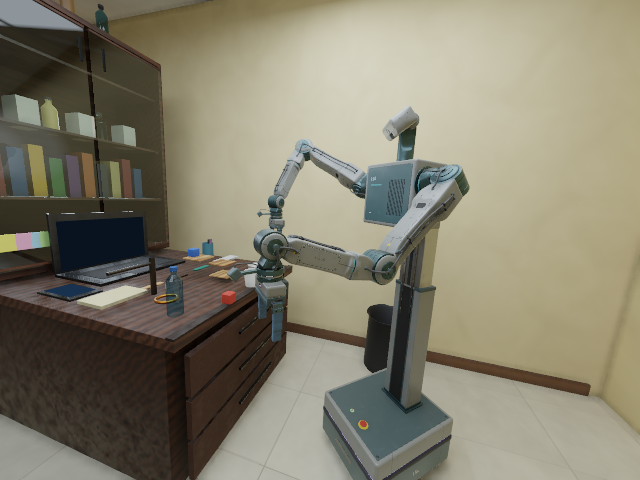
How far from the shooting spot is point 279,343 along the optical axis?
6.115 feet

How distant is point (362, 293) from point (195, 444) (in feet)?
4.93

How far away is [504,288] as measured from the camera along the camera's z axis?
1861 mm

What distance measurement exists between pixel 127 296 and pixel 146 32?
8.977 ft

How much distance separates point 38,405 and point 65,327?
580 mm

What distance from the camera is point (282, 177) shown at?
1308 mm

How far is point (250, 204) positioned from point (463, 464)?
2341 mm

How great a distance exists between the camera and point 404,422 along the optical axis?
120.0 cm

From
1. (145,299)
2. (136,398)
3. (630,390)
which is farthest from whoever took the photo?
(630,390)

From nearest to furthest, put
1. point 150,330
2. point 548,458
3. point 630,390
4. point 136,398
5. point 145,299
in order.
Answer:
point 150,330 → point 136,398 → point 145,299 → point 548,458 → point 630,390

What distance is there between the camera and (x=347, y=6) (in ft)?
6.19

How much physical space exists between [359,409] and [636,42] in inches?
105.27

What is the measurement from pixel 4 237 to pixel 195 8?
2.37 metres

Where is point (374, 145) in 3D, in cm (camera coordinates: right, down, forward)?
(43.9, -76.1, 197.7)

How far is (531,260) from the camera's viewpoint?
178.6 cm

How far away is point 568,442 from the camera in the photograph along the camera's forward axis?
1.43 m

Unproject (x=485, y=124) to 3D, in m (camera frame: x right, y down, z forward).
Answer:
(1.177, -0.821, 1.746)

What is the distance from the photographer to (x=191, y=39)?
2.30m

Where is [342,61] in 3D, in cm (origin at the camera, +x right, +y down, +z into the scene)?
(17.9, -142.0, 195.4)

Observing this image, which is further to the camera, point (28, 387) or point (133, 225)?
point (133, 225)

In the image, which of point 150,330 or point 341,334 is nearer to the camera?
point 150,330

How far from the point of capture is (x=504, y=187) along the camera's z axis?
5.801 ft

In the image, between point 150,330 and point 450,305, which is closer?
point 150,330
